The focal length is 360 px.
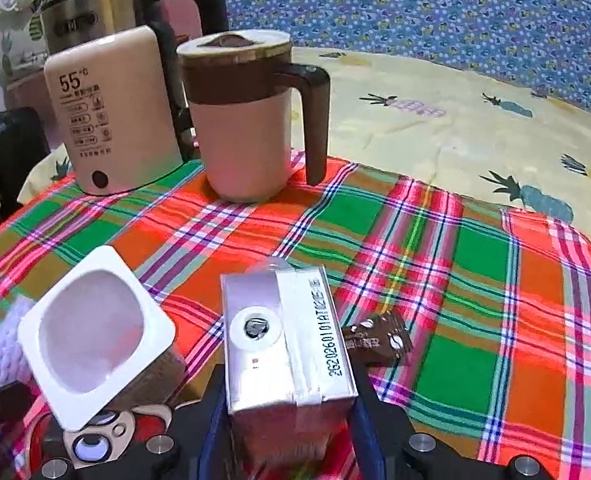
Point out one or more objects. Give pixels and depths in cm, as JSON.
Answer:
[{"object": "small silver drink carton", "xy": [286, 350], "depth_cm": 10.8}]

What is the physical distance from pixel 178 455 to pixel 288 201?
249mm

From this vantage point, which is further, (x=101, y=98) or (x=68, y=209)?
(x=68, y=209)

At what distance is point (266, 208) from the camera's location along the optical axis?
0.296 m

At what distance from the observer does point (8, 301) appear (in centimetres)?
21.8

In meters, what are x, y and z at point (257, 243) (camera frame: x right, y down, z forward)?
(-0.027, 0.002, 0.261)

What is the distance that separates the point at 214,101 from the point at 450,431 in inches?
10.09

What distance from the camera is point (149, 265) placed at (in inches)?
9.72

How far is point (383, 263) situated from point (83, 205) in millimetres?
291

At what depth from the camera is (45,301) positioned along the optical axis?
0.133m

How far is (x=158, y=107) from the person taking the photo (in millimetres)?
319

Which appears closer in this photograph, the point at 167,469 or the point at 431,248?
the point at 167,469

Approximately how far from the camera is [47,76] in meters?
0.261

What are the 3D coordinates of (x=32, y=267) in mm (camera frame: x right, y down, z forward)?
(-224, 16, 248)

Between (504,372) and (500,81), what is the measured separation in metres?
1.217

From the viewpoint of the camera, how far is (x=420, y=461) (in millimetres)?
65

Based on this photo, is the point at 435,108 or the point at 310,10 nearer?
the point at 435,108

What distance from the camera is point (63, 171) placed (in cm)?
59.6
